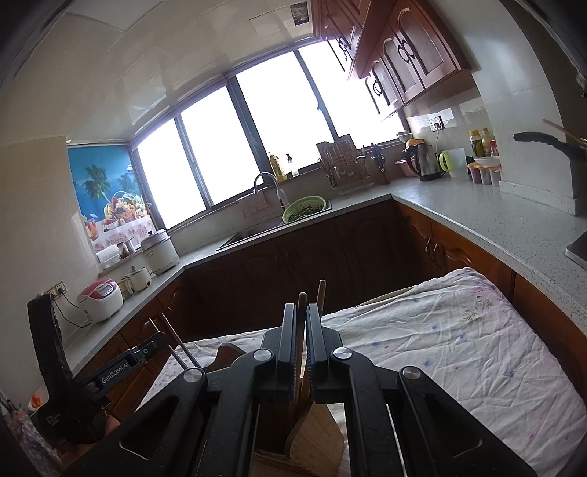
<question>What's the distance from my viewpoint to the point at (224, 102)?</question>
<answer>5.7 ft</answer>
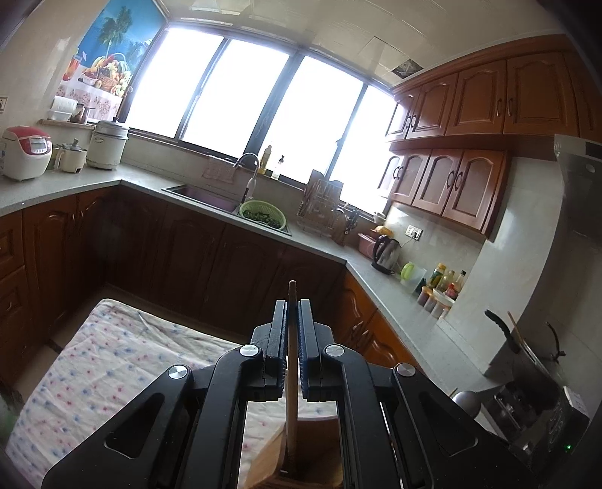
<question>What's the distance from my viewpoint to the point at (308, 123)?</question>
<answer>5.8 ft</answer>
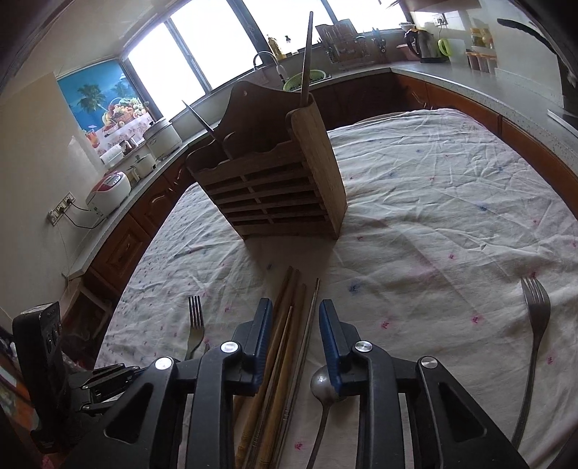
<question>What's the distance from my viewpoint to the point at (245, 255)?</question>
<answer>0.9 ft</answer>
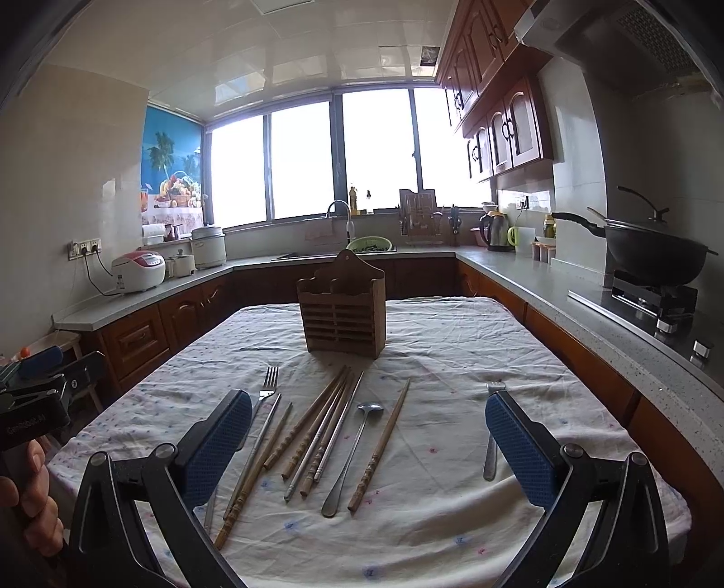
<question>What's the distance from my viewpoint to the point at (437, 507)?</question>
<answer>0.6 ft</answer>
